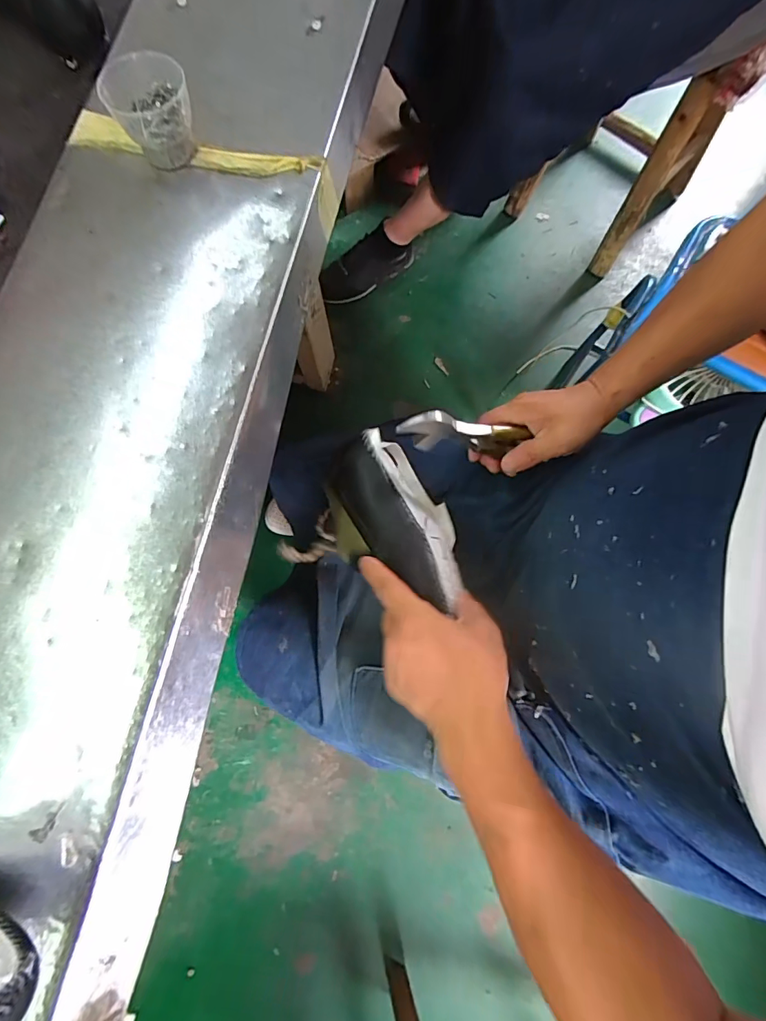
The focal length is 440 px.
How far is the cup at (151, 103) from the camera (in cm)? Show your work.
Edges: (115, 57), (189, 163)
Real size: about 10.4 cm
Size in the image = sqrt((189 - 115)^2 + (163 - 57)^2) = 129 px
Distance from the camera = focal length * real size / size in the image = 440 * 10.4 / 129 = 35.5 cm
